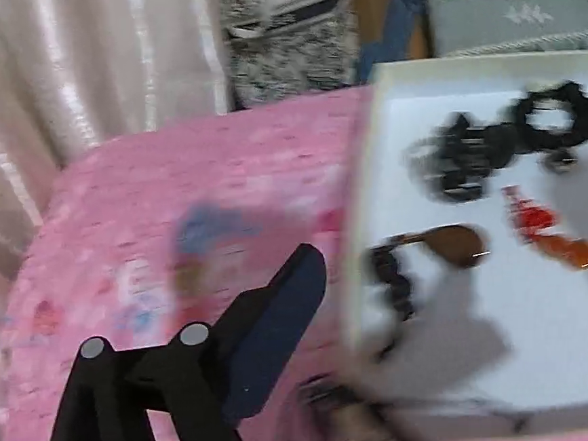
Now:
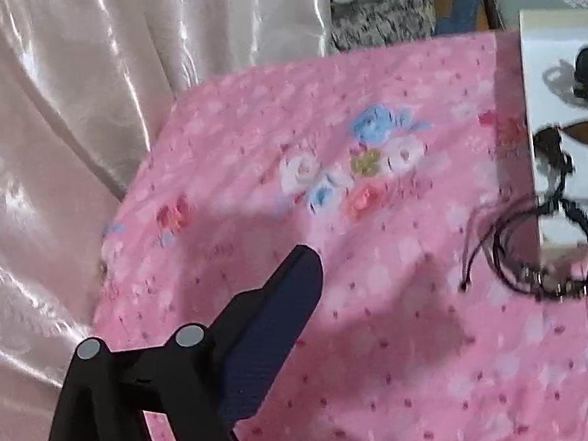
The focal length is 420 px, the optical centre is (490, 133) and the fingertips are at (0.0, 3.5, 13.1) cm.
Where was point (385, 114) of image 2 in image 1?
[213, 216]
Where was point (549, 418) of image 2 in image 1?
out of view
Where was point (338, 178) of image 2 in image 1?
[160, 298]
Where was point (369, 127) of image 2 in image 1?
[196, 232]
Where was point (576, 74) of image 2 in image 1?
[439, 156]
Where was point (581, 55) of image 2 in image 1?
[443, 129]
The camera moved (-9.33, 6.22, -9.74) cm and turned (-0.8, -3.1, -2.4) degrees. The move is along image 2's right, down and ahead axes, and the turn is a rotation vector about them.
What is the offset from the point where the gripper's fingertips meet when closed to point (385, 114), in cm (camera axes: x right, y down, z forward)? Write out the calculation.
In image 1: (213, 216)
Lens distortion: too large to triangulate
Depth ~ 35.1 cm
Right of the camera ~ -9.0 cm
Down from the camera ~ -1.6 cm
From the fingertips = (right, down, depth) - fingertips = (-9.0, -1.6, 35.1) - (0.0, 3.5, 13.1) = (-9.0, -5.1, 22.0) cm
Between the fingers? no
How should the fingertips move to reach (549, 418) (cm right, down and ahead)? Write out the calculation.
In image 1: out of view, so can't triangulate
Depth ~ 20.1 cm
Right of the camera ~ 3.4 cm
Down from the camera ~ 16.5 cm
From the fingertips = (right, down, depth) - fingertips = (3.4, 16.5, 20.1) - (0.0, 3.5, 13.1) = (3.4, 13.0, 7.0) cm
Between the fingers? no
